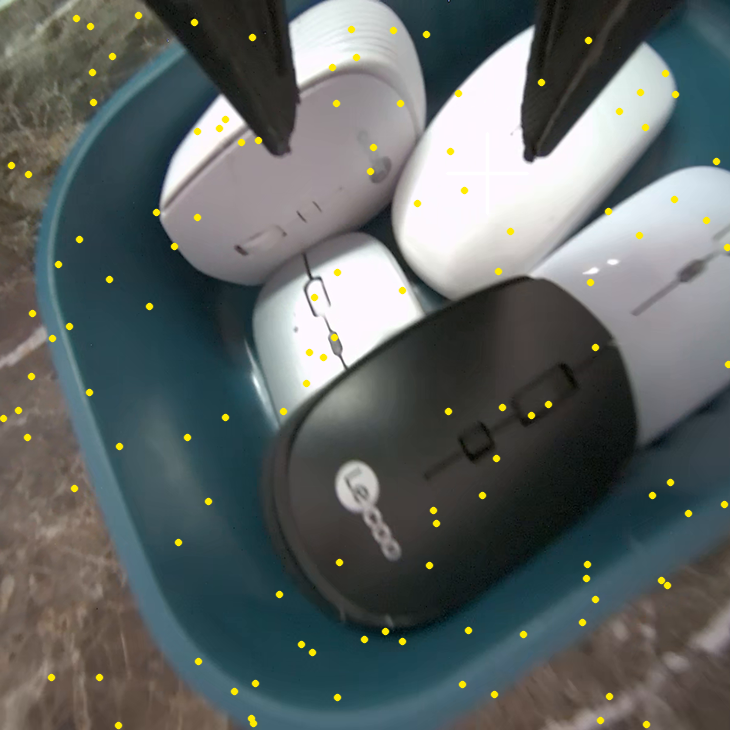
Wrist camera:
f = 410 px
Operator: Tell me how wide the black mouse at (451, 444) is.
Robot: about 5.7 cm
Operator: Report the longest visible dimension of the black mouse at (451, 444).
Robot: about 8.9 cm
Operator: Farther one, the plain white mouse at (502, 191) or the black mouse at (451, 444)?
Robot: the plain white mouse
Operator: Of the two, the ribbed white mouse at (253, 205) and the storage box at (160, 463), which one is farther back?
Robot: the ribbed white mouse
